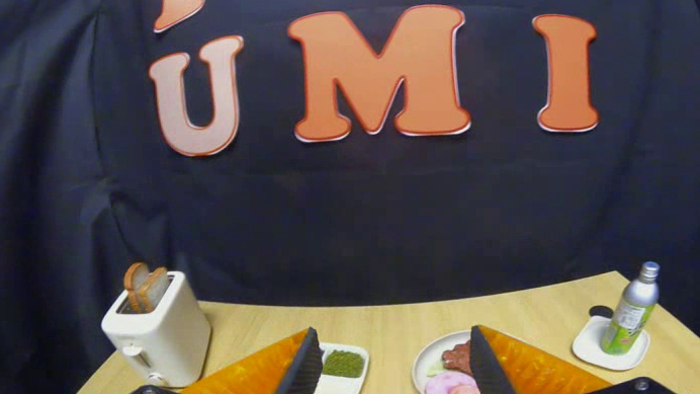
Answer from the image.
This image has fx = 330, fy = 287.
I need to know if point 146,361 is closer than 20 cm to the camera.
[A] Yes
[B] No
B
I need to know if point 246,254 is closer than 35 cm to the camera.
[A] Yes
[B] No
B
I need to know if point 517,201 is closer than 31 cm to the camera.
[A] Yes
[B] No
B
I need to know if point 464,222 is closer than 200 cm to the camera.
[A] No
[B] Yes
B
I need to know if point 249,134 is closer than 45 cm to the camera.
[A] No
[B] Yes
A
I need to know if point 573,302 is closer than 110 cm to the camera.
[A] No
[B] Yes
B
